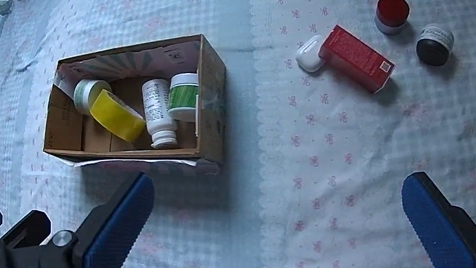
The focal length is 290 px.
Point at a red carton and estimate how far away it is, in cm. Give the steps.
Position in the image: (343, 51)
Edges: (325, 39), (386, 80)
Size in pixels = sqrt((386 - 325)^2 + (80 - 39)^2) = 73 px
Real size: about 10.3 cm
Depth = focal length * real size / size in pixels = 290 * 10.3 / 73 = 40.9 cm
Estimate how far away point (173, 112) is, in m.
0.403
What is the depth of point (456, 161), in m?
0.352
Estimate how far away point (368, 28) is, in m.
0.454
